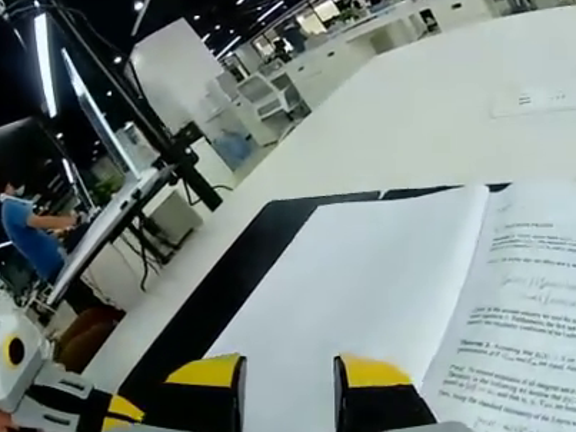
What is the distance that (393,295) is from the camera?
0.567ft

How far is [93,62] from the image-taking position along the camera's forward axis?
0.445 meters

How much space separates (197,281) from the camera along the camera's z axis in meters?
0.362

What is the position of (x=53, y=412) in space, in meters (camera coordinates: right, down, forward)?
(-0.187, 0.154, 0.146)

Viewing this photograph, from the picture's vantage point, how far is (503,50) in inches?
14.24

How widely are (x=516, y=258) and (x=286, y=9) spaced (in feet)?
19.631

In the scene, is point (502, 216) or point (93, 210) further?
point (93, 210)

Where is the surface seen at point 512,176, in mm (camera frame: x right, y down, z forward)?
(172, -32, 184)

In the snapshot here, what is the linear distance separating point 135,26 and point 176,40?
0.731 m

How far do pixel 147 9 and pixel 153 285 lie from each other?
15.148ft

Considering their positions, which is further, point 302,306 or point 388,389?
point 302,306

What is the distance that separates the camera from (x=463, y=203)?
0.189 m

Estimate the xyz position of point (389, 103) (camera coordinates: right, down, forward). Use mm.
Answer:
(165, -184, 451)

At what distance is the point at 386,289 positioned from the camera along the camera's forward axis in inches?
7.12

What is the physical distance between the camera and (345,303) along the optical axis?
19.4 centimetres

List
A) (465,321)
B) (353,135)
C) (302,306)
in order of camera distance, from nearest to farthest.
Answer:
1. (465,321)
2. (302,306)
3. (353,135)

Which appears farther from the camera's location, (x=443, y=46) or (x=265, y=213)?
(x=443, y=46)

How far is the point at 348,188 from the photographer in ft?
1.055

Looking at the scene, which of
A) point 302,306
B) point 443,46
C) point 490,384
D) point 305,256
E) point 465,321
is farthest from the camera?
point 443,46

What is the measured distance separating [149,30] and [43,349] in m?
5.188

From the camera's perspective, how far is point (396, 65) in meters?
0.635

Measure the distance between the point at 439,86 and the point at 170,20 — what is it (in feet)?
16.978

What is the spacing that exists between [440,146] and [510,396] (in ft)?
0.811
